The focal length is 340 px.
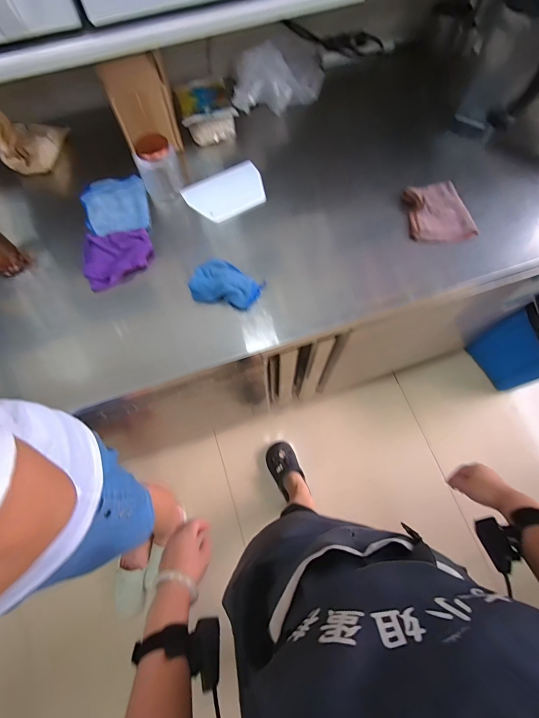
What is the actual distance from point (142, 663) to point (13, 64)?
90.2 cm

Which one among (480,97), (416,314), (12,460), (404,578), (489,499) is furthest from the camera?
(416,314)

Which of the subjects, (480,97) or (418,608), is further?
(480,97)

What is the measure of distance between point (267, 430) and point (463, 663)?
1.216 meters

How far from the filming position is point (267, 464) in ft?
4.524

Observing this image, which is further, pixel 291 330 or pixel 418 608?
pixel 291 330

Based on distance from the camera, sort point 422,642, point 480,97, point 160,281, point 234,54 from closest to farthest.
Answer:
point 422,642, point 480,97, point 234,54, point 160,281

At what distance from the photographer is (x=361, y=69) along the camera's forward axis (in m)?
1.031

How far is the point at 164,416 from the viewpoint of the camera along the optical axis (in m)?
1.388

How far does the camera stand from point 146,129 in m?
0.789

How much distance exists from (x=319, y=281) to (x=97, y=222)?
3.059ft

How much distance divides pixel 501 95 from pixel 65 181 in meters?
1.075

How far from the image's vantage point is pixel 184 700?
370mm

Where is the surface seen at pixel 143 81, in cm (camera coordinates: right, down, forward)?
(-26.1, -57.7, 71.1)

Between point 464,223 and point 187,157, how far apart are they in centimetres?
70.3

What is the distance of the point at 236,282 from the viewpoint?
682 mm

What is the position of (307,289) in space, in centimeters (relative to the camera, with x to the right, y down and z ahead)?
(16.7, -30.6, 149.8)

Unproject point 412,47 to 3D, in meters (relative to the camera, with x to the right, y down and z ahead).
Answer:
(0.413, -0.900, 0.990)

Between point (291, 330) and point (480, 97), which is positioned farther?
point (291, 330)

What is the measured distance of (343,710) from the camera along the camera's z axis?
0.222 m

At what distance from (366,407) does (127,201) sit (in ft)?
4.073

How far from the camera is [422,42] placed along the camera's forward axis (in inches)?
38.37

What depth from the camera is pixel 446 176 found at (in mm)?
1023
